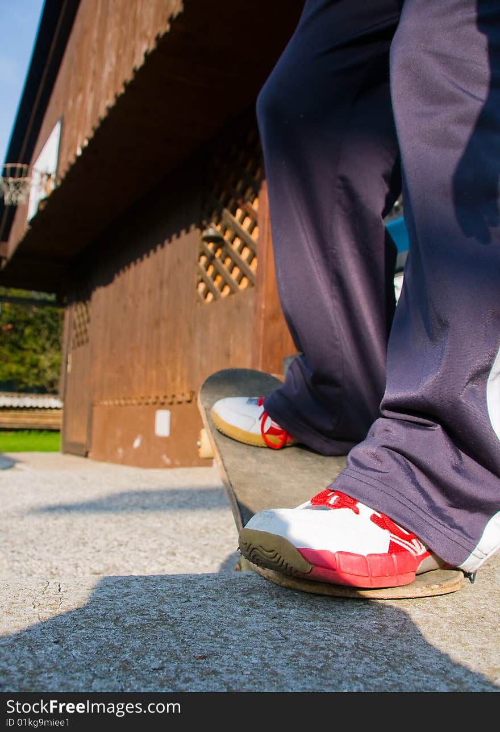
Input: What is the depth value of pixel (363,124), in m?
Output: 1.484 meters
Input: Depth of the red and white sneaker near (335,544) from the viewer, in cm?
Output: 107.7 centimeters
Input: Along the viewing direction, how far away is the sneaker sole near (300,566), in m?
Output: 1.068 meters
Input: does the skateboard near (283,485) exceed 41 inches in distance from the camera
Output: Yes
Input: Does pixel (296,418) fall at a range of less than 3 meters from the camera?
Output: Yes
